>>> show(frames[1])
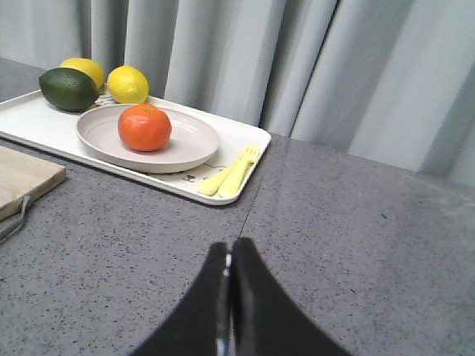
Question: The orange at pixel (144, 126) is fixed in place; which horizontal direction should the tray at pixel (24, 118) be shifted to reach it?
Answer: right

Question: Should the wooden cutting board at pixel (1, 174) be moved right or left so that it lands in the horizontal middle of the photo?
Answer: right

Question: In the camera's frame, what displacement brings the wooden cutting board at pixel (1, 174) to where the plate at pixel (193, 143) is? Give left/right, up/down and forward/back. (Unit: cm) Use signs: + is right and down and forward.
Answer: 18.6, -4.1, 19.4

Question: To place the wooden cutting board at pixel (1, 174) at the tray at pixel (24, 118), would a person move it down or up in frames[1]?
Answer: up

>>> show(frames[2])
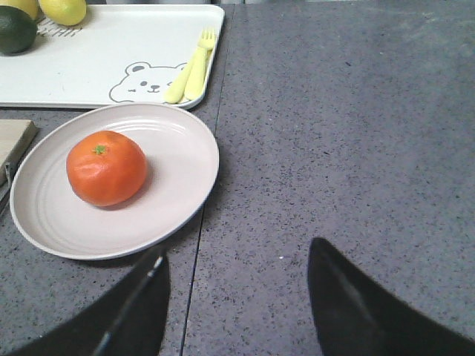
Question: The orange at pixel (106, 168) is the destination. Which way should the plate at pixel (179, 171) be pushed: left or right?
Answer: left

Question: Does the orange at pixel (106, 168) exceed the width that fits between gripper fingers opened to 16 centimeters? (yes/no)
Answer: No

